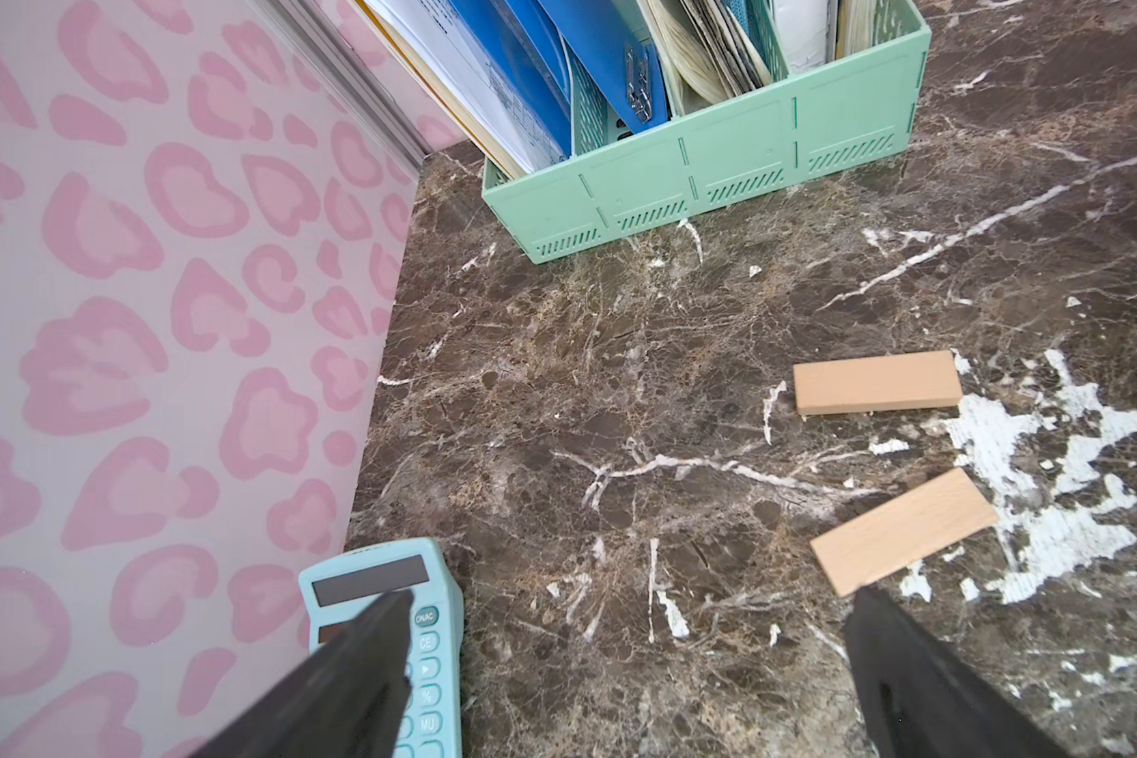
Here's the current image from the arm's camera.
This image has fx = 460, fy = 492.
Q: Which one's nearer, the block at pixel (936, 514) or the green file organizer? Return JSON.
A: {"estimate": "block"}
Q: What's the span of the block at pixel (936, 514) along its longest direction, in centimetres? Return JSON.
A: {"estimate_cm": 9.0}
